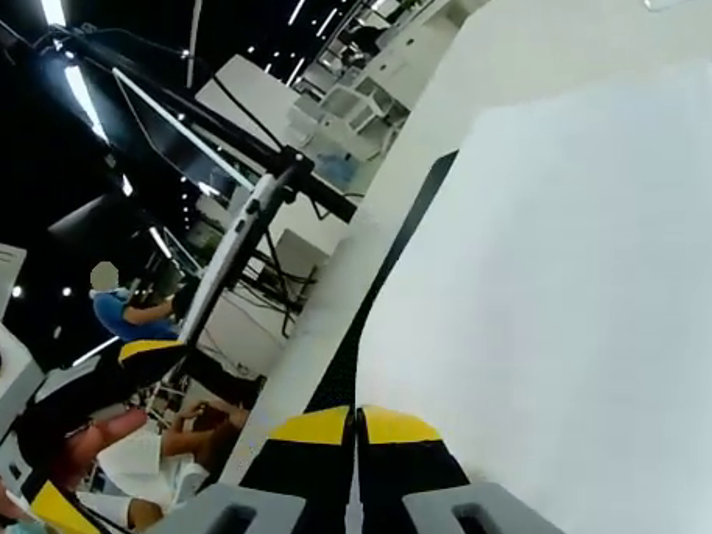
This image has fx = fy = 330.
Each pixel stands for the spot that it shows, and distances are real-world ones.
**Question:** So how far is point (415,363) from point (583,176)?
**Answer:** Approx. 14.7 cm.

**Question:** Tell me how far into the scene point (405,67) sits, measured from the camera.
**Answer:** Approx. 220.3 cm.

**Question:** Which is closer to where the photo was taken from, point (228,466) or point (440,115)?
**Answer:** Point (228,466).

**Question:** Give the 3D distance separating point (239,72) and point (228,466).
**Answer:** Approx. 498.3 cm.

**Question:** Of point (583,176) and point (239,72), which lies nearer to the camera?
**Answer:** Point (583,176).

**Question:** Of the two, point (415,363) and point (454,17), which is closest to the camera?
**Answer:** Point (415,363).

